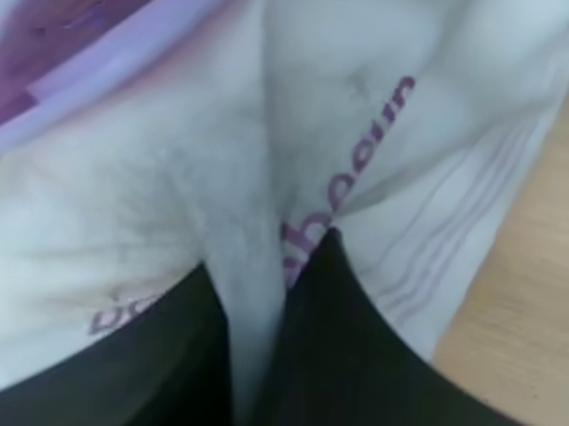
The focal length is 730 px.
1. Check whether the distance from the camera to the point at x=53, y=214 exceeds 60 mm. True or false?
true
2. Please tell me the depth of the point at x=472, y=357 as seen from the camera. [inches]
From the lens, the point at x=472, y=357 is about 8.7 in away.
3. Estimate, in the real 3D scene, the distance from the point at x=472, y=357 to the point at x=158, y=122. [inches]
The estimated distance from the point at x=158, y=122 to the point at x=472, y=357 is 5.6 in.
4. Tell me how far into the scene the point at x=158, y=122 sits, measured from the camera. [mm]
In camera coordinates, the point at x=158, y=122 has a depth of 113 mm.
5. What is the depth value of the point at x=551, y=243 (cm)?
The distance from the camera to the point at x=551, y=243 is 23.1 cm.
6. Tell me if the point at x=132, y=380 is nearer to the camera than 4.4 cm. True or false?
false
